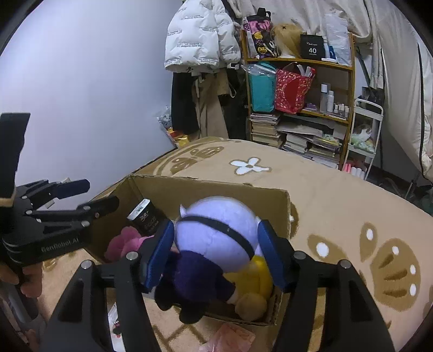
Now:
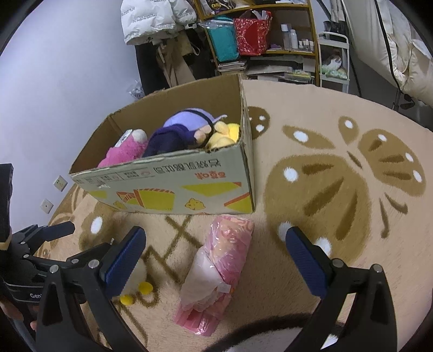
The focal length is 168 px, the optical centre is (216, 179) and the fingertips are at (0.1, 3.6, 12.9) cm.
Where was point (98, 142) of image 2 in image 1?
[115, 204]
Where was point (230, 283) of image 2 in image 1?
out of view
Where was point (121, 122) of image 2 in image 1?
[142, 188]
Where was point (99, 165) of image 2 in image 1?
[111, 244]
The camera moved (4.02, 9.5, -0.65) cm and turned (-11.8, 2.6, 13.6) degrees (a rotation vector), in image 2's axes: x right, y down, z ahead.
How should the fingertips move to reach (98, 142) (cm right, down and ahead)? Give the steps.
Match in image 1: (115, 204)
Lens distortion: too large to triangulate
Estimated depth ≈ 22.9 cm
Right of the camera ≈ -20.1 cm
Down from the camera ≈ -6.4 cm
From the fingertips = (right, down, depth) − fingertips = (-20.1, -6.4, 22.9) − (0.1, 3.6, 12.9) = (-20.2, -10.0, 10.0) cm
Would closing now pinch that exact spot? no
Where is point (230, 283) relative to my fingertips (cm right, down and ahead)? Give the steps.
Match in image 1: out of view, so can't triangulate
Estimated depth ≈ 13.5 cm
Right of the camera ≈ 1.3 cm
Down from the camera ≈ 9.7 cm
From the fingertips = (right, down, depth) − fingertips = (1.3, 9.7, 13.5) − (0.1, 3.6, 12.9) = (1.2, 6.1, 0.6) cm
Would closing now pinch that exact spot? no
